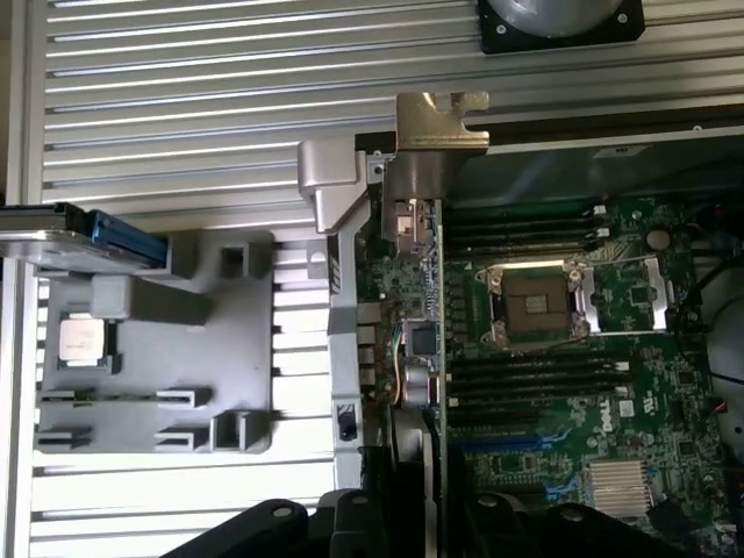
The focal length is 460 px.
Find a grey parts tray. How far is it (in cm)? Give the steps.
Pixel: (181, 386)
Endpoints: (46, 341), (270, 342)
Apparent size = √((270 - 46)² + (342 - 341)²) = 224 px
Actual size ≈ 21.4 cm
Depth = focal length × actual size / apparent size = 460 × 21.4 / 224 = 43.9 cm
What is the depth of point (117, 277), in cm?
29.3
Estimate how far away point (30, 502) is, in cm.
42.7
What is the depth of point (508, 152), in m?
0.269
